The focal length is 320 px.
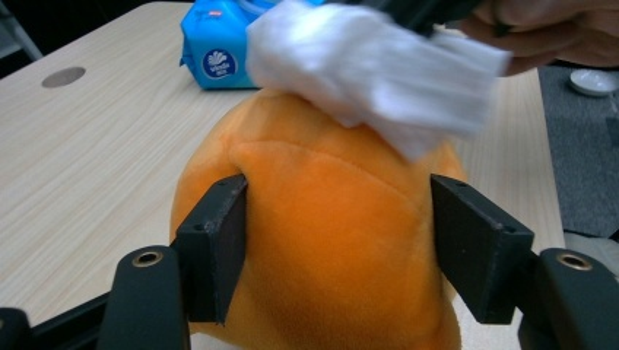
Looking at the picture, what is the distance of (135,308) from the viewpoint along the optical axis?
0.170 feet

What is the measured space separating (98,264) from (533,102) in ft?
1.17

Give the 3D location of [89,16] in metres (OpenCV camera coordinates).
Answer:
(-0.966, -0.698, 1.382)

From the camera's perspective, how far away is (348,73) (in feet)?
0.26

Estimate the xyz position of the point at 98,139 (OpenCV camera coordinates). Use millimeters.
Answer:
(-195, -33, 291)

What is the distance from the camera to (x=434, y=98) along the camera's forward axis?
0.08 meters

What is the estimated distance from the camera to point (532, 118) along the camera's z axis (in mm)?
260

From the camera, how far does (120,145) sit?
0.28 m

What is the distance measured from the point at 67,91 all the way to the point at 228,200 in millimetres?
396

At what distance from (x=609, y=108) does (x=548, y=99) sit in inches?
7.59

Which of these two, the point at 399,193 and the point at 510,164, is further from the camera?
the point at 510,164

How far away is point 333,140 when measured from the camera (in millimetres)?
81

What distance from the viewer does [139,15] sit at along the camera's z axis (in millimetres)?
515

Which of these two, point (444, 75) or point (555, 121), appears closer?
point (444, 75)

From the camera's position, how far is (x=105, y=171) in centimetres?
26.0

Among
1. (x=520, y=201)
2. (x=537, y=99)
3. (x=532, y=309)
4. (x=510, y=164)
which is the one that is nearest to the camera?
(x=532, y=309)

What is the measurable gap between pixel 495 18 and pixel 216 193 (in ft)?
0.37
